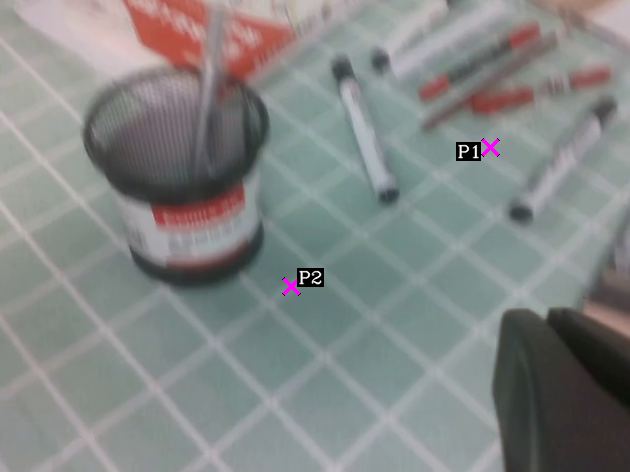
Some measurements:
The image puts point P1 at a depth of 44.5 cm.
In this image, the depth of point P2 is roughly 36.1 cm.
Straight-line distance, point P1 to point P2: 19.5 cm.
